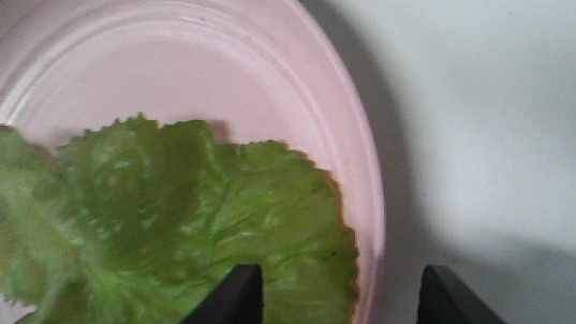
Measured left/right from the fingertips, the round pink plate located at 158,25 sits 7cm left.
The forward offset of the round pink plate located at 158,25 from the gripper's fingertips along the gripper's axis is 11cm.
